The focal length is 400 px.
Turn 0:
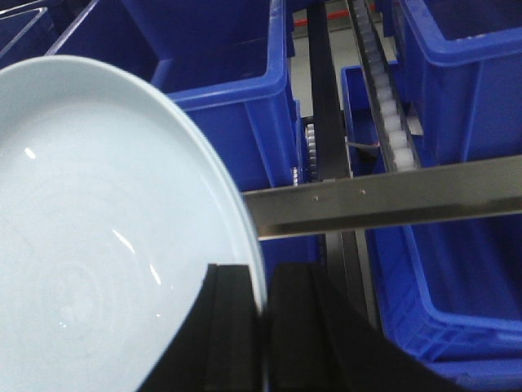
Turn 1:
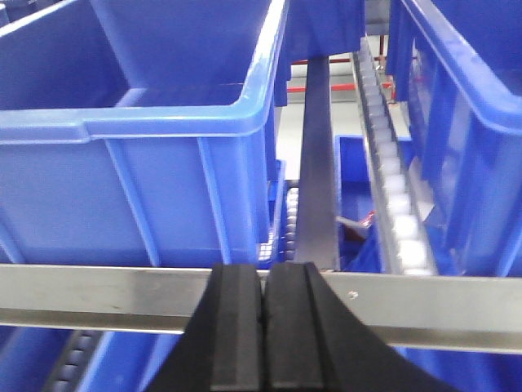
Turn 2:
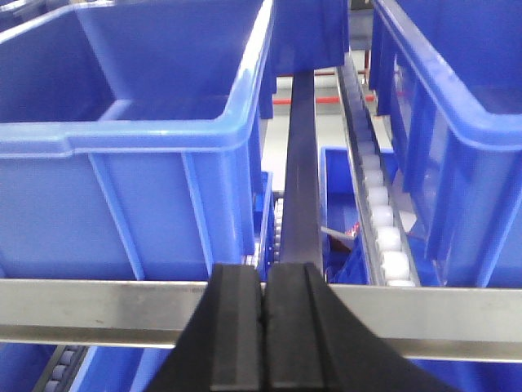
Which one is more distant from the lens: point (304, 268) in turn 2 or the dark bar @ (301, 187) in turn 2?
The dark bar @ (301, 187) in turn 2

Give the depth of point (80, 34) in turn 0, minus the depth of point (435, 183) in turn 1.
24.8 cm

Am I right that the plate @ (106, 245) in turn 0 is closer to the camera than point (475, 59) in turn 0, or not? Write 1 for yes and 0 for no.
1

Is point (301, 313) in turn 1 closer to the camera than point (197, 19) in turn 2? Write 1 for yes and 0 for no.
1

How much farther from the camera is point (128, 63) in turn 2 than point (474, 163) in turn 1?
40.9 cm

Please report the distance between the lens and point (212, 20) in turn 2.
64.6 cm

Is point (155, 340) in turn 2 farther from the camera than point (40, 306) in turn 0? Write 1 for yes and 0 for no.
1

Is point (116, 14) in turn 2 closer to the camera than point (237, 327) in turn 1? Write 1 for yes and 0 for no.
0

